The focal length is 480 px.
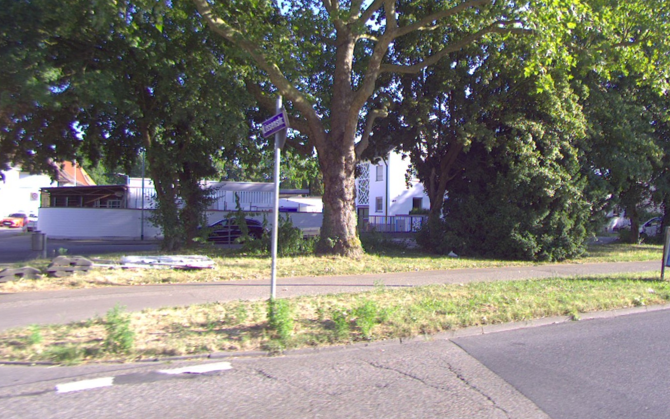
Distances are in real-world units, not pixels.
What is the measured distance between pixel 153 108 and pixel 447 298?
41.9ft

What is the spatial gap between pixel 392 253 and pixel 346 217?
2.19 metres

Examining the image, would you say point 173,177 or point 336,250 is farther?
point 173,177

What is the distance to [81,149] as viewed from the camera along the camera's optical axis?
72.4 ft

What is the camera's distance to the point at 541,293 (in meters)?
8.50

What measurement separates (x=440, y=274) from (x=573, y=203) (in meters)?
8.30

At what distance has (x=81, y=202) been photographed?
1306 inches

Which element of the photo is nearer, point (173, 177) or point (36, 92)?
point (36, 92)

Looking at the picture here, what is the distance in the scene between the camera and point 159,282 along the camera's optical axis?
1033 cm

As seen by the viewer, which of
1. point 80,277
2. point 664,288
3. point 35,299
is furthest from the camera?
point 80,277

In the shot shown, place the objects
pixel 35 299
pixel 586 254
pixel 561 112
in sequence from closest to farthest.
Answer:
pixel 35 299 → pixel 561 112 → pixel 586 254

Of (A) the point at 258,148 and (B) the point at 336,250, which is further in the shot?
(A) the point at 258,148

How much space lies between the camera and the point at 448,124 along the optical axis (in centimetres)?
1947

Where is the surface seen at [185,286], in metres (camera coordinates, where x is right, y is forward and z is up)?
(-3.00, 9.94, -1.48)

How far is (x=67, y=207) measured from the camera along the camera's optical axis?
28.0 m

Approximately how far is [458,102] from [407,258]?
7.49 m

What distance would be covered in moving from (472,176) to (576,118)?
476 cm

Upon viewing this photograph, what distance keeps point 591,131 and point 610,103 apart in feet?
8.65

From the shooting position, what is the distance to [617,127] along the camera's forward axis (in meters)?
20.4

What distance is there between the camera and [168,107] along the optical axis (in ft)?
55.7

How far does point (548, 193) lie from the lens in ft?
55.0

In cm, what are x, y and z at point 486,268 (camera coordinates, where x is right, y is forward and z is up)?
(430, 1351, -160)

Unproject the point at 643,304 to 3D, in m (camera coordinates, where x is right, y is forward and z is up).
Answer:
(5.67, 8.62, -1.68)
